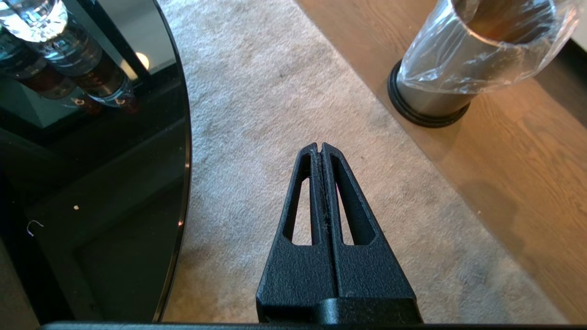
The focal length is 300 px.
Operator: Work out how far the surface at (x=183, y=21) is from the camera's viewpoint. Report lengths in m.
Robot: 0.876
Operator: The surface at (x=142, y=69) is how far from the camera? Report lengths in m.
Robot: 0.327
Operator: What's the distance to the surface at (x=137, y=301) from the camera position? Report lengths in m.
Robot: 0.259
Operator: Does the surface at (x=445, y=158) lie farther from the camera than the surface at (x=95, y=284)? True or false?
Robot: True
Operator: How far is the surface at (x=466, y=173) from me, looking through this camera? Report lengths in m.
Robot: 0.765
